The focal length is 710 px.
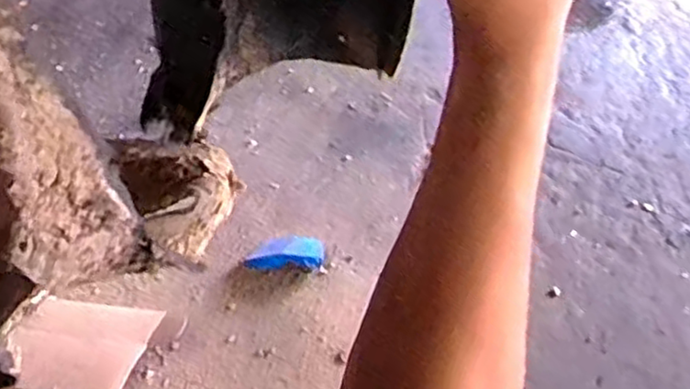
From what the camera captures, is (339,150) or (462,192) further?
(339,150)

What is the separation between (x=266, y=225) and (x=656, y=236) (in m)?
0.524

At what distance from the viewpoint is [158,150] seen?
637mm

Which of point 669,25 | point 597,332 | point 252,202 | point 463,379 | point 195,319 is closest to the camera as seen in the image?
point 463,379

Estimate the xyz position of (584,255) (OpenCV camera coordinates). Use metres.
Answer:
(0.320, 0.081, 0.943)

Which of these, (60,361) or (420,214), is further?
(60,361)

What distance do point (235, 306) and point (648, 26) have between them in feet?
2.658

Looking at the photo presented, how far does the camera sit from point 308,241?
974 mm

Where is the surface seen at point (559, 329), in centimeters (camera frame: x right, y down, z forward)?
(27.0, 17.1, 89.3)

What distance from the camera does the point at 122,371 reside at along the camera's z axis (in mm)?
832

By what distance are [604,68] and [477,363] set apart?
0.969m

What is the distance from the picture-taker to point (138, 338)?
2.877 ft

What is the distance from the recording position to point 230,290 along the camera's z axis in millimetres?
946

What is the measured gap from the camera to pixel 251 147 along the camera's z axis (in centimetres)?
111.5

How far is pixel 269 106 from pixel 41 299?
46.6 centimetres

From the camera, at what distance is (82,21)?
1.337 metres

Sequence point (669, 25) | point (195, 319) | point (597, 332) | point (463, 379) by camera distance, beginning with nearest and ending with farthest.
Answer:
point (463, 379)
point (597, 332)
point (195, 319)
point (669, 25)

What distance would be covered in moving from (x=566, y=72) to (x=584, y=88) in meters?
0.056

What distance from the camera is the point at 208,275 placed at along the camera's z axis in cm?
95.4

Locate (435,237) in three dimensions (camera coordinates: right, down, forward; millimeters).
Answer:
(37, 17, 290)

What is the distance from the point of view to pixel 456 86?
0.893 feet

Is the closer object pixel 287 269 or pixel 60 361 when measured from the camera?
pixel 60 361

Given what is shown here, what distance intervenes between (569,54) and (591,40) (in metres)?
0.041
